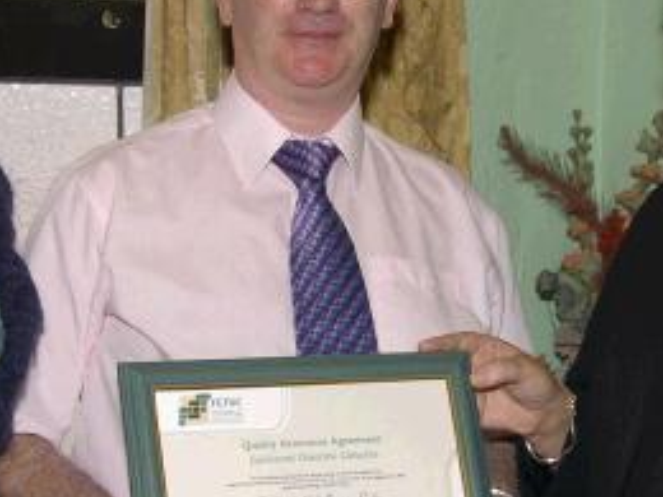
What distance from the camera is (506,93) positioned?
179 inches

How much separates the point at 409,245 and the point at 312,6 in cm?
38

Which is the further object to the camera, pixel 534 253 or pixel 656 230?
pixel 534 253

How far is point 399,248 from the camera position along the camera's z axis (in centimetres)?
273

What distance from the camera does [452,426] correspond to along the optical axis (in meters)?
2.43

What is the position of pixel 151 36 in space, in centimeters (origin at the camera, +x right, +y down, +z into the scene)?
(-36, -43, 390)

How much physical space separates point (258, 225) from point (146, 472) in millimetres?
474

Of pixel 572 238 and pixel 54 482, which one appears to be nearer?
pixel 54 482

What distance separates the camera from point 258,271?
2599mm

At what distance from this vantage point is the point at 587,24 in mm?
4662

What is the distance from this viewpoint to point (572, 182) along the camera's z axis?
14.6 ft

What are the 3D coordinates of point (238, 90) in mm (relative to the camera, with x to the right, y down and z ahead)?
(-130, -221, 2691)

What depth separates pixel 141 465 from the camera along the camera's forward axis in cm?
229

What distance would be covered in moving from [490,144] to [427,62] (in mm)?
421

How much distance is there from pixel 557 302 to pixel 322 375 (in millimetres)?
2093

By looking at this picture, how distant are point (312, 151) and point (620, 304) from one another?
0.48m

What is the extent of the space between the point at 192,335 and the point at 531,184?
211 centimetres

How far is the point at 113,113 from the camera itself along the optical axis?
13.7 feet

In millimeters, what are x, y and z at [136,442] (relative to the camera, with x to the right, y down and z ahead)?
(-234, 232, 2291)

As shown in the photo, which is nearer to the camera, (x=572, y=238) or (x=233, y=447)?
(x=233, y=447)

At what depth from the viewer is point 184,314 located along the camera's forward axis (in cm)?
255
